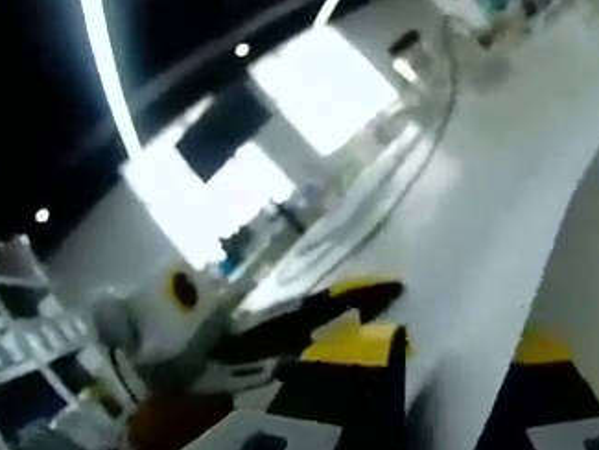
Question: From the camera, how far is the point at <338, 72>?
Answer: 201.3 in.

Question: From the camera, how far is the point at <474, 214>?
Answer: 9.7 in.

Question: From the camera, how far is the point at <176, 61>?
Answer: 167.1 in.

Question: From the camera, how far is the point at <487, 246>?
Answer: 7.8 in.

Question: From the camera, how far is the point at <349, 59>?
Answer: 203.0 in.

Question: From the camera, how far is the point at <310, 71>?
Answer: 200.3 in.

